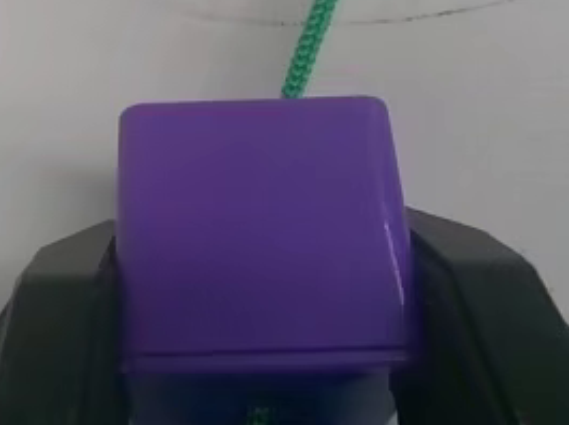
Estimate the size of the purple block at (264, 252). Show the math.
Real span ≈ 3.1 cm
Edges: (259, 102), (271, 411)
Span in the image = √((271 − 259)² + (411 − 102)²) = 309 px
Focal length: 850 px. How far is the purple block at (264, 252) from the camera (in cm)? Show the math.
Distance from the camera = focal length × real span / span in the image = 850 × 3.1 / 309 = 8.5 cm
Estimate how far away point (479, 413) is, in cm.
6.5
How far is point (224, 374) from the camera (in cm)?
7.6
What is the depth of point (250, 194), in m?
0.082
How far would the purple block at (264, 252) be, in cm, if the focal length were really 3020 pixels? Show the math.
Distance from the camera = focal length × real span / span in the image = 3020 × 3.1 / 309 = 30.3 cm
